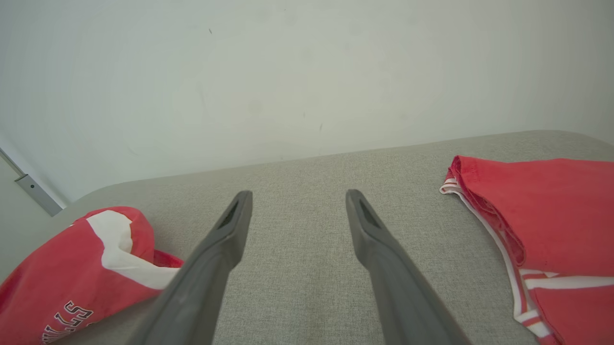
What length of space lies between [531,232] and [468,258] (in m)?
0.05

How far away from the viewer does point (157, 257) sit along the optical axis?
24.3 cm

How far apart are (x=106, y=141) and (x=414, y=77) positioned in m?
0.83

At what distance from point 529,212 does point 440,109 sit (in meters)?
0.35

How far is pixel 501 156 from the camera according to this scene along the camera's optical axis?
30.8 centimetres

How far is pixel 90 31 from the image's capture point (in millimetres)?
500

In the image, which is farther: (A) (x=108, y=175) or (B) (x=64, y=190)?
(B) (x=64, y=190)

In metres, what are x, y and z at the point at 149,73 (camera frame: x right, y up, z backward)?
(-0.361, 0.227, -0.532)

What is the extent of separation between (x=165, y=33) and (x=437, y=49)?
21.16 inches

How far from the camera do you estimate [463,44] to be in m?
0.41

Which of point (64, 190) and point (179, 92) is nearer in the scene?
point (179, 92)

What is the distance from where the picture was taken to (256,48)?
0.47 meters

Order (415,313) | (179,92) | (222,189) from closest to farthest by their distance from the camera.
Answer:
(415,313) → (222,189) → (179,92)

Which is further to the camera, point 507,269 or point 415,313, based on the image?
point 507,269

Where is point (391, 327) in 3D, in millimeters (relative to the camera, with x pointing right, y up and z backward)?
(23, -43, -63)

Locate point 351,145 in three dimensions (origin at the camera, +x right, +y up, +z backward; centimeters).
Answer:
(10.7, 6.0, -55.1)

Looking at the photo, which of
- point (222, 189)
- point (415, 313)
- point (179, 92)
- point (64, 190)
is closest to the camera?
point (415, 313)

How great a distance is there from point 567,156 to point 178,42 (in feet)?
2.25

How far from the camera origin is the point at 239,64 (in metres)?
0.49

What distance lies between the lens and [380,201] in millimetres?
277

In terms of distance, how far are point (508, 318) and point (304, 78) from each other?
463mm

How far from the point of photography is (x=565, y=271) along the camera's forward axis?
5.76 inches

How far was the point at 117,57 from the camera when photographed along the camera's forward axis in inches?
20.59
